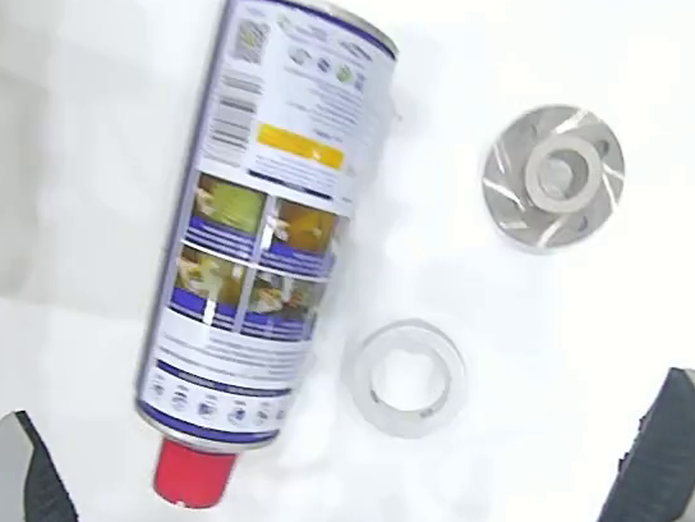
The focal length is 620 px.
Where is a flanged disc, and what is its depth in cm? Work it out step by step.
Pixel: (555, 177)
Edge pixels: (503, 233), (603, 122)
Apparent span = sqrt((603 - 503)^2 + (233 - 122)^2) = 149 px
Physical span ≈ 6.4 cm
Depth = focal length * physical span / apparent span = 620 * 6.4 / 149 = 26.6 cm
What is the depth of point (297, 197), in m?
0.22
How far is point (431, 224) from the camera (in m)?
0.28
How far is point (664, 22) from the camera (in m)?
0.26
